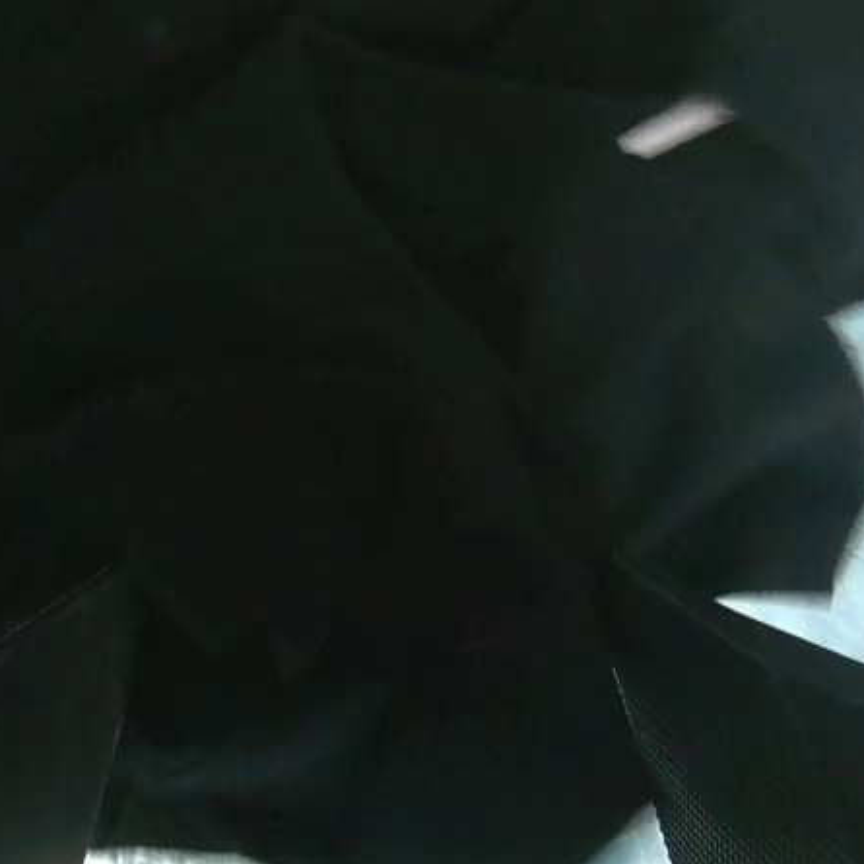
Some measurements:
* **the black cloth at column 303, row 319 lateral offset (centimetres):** left 1
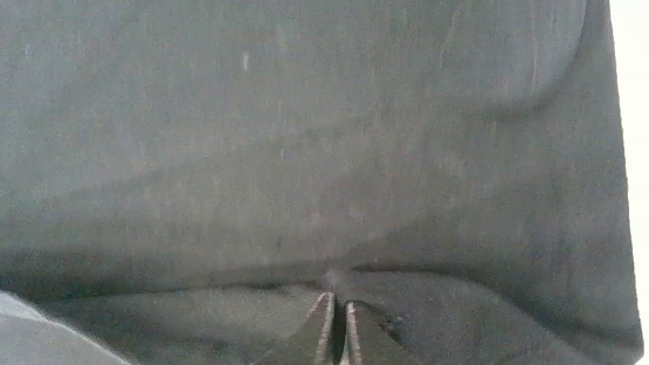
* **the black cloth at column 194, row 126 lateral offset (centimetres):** left 6
